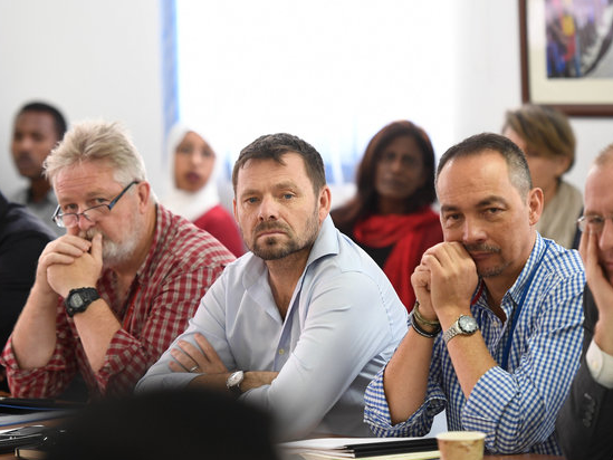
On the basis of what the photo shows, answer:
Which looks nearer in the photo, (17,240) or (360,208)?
(17,240)

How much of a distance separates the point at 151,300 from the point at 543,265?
1.89 meters

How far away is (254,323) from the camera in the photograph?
5774 mm

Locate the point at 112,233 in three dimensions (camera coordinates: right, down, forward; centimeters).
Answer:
(-58, 1, 647)

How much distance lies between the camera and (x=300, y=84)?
1119 cm

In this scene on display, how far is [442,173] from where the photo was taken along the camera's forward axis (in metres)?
5.06

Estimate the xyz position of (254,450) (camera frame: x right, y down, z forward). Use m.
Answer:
(-0.03, 0.12, 1.16)

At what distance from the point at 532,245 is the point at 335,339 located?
2.00ft

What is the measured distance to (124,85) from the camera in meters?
12.1

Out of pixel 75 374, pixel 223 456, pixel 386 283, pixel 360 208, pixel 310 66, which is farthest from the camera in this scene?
pixel 310 66

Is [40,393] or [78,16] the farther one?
[78,16]

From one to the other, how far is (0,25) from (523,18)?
414 cm

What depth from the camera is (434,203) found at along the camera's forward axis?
31.5 feet

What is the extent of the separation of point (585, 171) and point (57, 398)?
3.60 metres

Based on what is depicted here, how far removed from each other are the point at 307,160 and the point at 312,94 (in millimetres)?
5381

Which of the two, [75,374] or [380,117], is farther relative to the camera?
[380,117]

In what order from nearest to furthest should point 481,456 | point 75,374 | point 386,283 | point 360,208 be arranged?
point 481,456
point 386,283
point 75,374
point 360,208

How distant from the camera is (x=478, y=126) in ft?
33.3

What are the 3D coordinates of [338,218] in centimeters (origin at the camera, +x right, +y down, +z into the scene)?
(14, -5, 955)

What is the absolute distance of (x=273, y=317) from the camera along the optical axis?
571 cm

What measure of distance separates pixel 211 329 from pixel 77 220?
2.65 ft

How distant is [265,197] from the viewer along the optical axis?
5.69 metres

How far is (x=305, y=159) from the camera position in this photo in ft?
19.0
